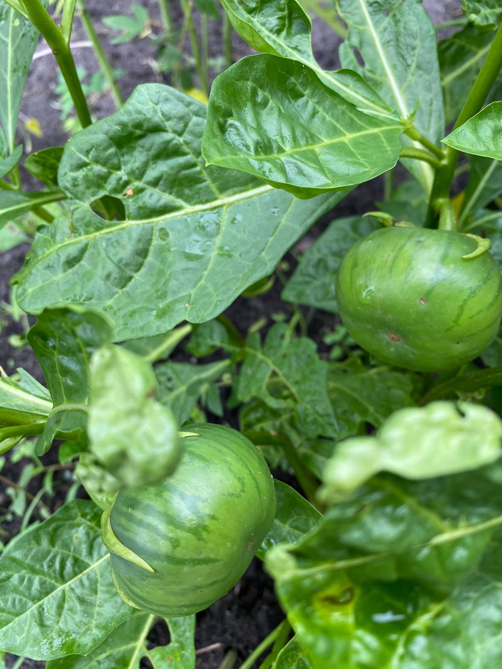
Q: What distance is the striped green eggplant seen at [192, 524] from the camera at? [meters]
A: Approx. 0.257 m.
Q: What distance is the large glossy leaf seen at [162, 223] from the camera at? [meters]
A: Approx. 0.318 m.
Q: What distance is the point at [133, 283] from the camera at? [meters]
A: Approx. 0.313 m.
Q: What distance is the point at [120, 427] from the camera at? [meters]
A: Approx. 0.208 m.
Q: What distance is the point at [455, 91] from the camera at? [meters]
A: Approx. 0.404 m.
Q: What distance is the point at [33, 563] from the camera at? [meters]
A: Approx. 0.317 m.
